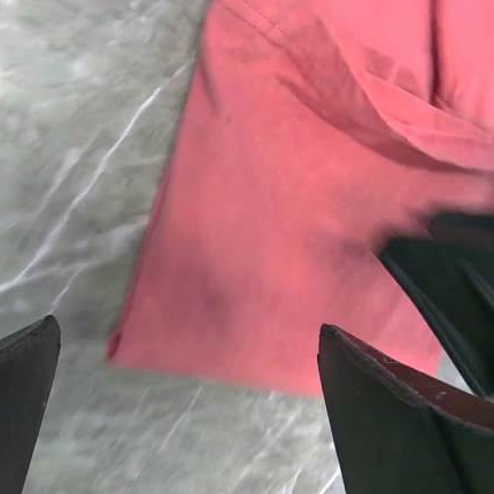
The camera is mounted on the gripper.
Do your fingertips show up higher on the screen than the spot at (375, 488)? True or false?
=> true
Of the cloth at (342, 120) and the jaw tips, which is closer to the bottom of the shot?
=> the jaw tips
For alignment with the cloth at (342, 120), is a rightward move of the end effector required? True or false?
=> true
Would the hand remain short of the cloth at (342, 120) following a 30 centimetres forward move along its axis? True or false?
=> false
